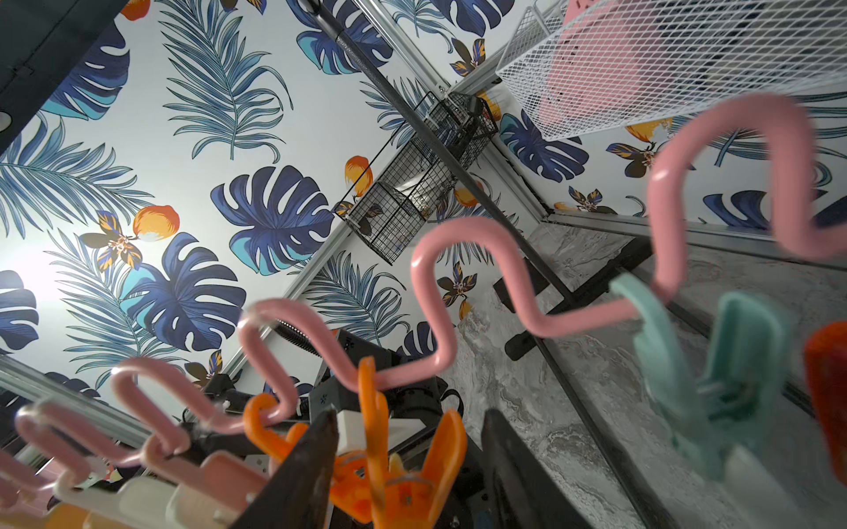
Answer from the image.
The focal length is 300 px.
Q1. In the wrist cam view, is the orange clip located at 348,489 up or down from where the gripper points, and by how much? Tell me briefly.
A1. Estimate: 32 millimeters down.

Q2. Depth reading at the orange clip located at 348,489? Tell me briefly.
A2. About 109 millimeters from the camera.

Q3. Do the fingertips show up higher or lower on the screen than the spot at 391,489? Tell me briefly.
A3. The fingertips are higher in the photo.

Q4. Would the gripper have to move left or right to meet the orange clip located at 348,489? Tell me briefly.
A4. It's left for the orange clip located at 348,489.

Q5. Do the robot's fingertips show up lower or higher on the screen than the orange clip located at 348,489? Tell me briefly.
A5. The robot's fingertips are higher in the 2D image.

